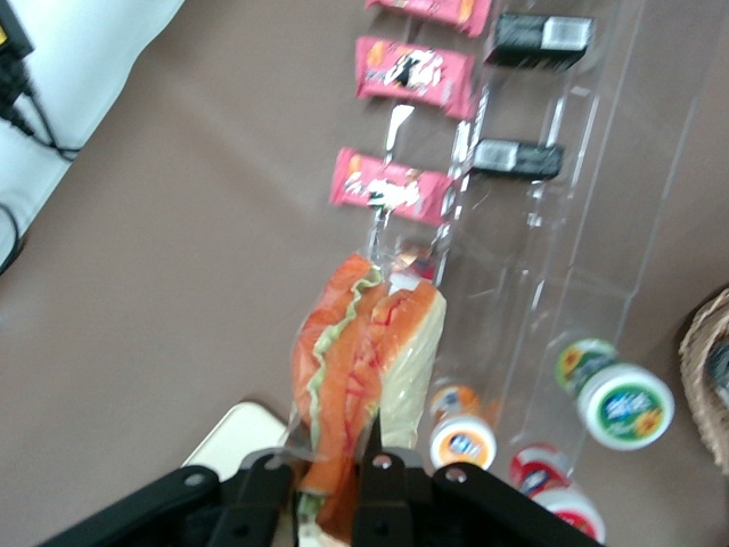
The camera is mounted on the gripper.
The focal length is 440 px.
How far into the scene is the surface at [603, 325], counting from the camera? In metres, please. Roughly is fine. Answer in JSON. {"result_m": 0.52}
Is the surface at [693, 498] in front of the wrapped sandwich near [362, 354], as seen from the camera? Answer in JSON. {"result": false}
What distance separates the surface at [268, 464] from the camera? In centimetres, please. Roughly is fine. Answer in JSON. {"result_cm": 11}
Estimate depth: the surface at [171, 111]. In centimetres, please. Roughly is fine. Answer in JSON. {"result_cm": 54}
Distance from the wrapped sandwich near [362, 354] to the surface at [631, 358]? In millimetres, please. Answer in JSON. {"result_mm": 499}
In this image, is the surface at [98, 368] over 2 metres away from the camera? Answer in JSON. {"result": false}
